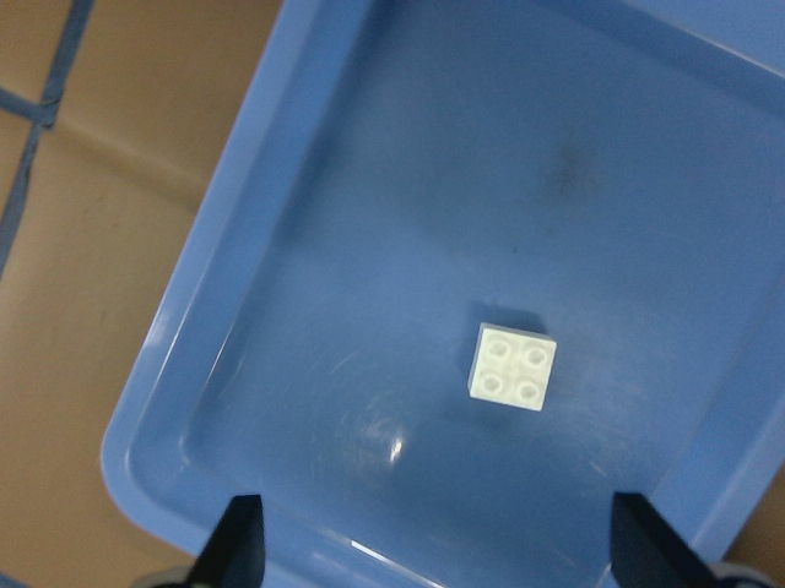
lateral and vertical TCP move to the blue tray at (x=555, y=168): right by 62 mm, up by 106 mm
forward distance from fingertips along the approach axis to the blue tray: 115 mm
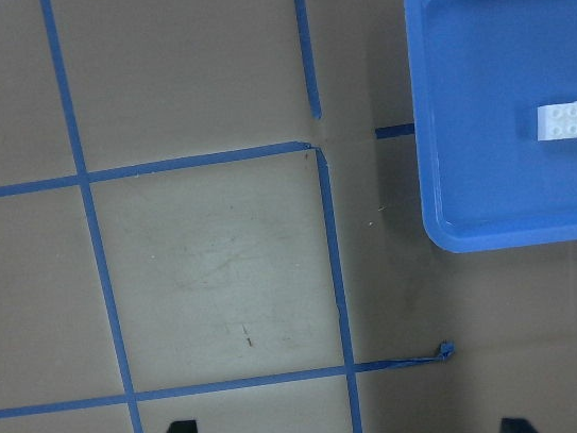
lateral and vertical TCP move to the blue tray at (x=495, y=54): right by 162 mm, up by 208 mm
forward distance from fingertips along the approach axis to the blue tray: 331 mm
